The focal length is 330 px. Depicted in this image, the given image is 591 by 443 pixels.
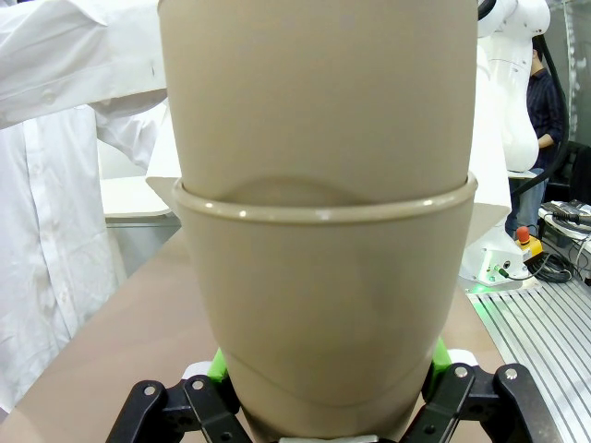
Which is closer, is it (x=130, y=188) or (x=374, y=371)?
(x=374, y=371)

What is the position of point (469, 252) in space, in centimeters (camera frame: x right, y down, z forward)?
(43.5, 6.4, 76.2)

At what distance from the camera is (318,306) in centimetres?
6.9

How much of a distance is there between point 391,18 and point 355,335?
6.5 centimetres

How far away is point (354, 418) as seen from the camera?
0.085 metres

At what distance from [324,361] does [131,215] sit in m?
1.119

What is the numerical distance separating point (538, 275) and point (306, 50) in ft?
3.249

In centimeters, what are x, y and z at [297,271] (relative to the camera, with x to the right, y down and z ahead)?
(0.0, 0.9, 6.6)

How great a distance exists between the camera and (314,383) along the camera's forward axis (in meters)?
0.080

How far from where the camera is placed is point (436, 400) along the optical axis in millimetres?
79

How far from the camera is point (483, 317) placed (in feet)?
2.092

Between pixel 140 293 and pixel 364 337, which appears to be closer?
pixel 364 337

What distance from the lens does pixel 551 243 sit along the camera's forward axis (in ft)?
2.890

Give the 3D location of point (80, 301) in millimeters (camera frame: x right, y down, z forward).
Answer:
(-370, 128, 486)

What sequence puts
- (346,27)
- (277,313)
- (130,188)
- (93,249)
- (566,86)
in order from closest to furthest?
(346,27), (277,313), (93,249), (130,188), (566,86)

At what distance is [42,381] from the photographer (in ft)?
1.043

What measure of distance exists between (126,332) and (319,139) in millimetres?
486

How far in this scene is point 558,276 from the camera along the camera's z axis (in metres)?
0.725

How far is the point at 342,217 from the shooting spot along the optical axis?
0.197 ft

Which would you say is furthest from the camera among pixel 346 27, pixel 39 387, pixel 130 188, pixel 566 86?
pixel 566 86

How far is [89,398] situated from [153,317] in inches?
7.03

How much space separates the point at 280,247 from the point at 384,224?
0.020 metres
